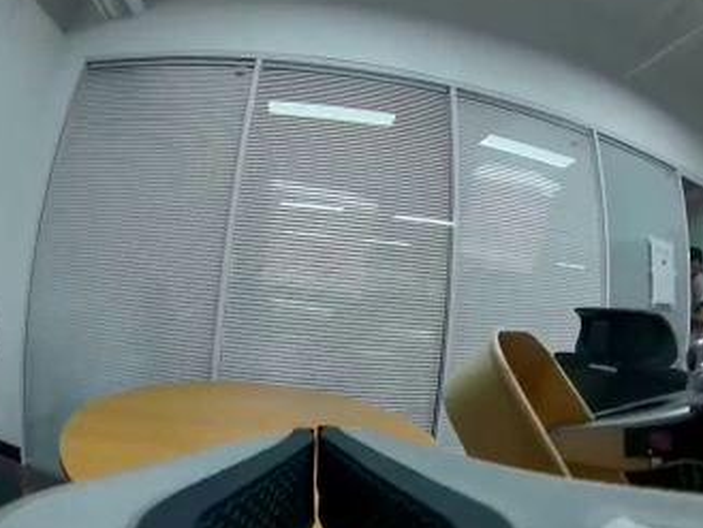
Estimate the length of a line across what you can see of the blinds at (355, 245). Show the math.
Real size ≈ 109.0 cm
Edges: (231, 229), (450, 258)
Size in the image = √((450 - 231)² + (258 - 229)²) = 221 px
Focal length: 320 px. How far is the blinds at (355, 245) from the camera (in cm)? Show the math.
Depth = focal length · real size / size in the image = 320 · 109.0 / 221 = 157.8 cm
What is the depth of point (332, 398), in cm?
123.5
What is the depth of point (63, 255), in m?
1.407
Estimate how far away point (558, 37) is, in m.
1.814
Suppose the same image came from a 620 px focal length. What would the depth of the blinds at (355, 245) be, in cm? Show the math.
Depth = focal length · real size / size in the image = 620 · 109.0 / 221 = 305.8 cm
